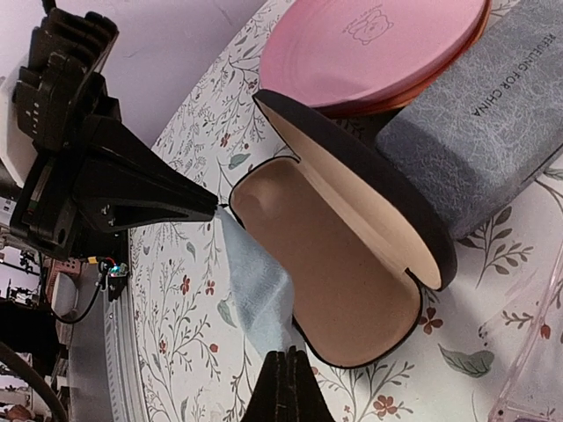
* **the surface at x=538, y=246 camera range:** 10.1 centimeters
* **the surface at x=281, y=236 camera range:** 19.1 centimeters
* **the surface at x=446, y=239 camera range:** 8.2 centimeters
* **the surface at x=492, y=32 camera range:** 11.0 centimeters
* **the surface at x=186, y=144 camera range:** 40.9 centimeters
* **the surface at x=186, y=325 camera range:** 26.2 centimeters
